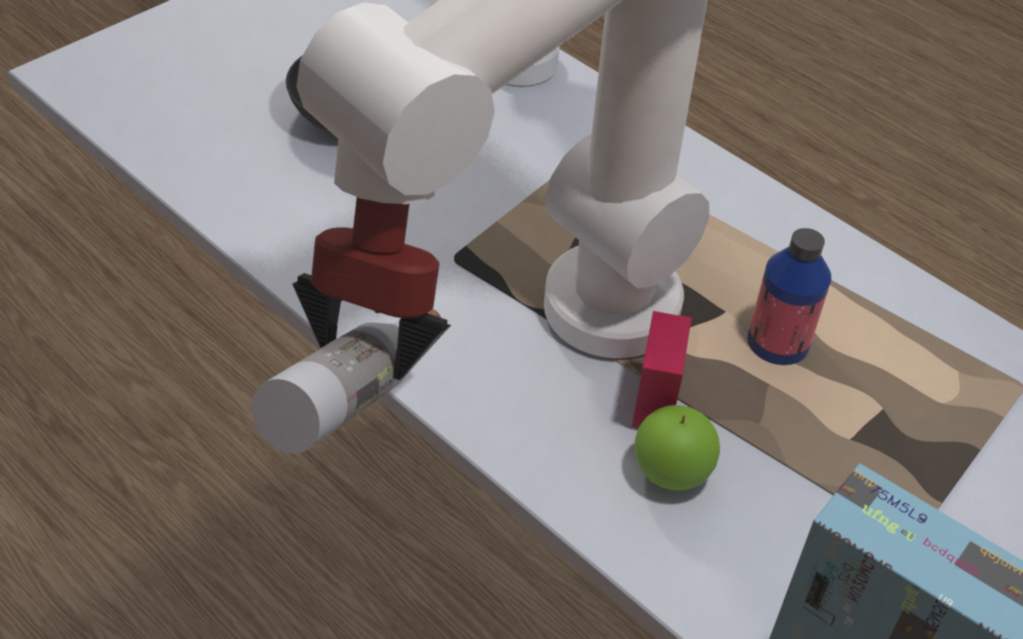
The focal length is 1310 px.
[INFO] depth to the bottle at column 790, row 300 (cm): 120
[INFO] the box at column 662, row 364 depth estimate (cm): 115
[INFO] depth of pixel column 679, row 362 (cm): 115
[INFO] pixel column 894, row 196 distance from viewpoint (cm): 271
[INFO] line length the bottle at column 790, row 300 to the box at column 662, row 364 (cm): 15
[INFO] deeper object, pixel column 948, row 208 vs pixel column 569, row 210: pixel column 948, row 208
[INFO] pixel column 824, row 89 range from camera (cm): 295
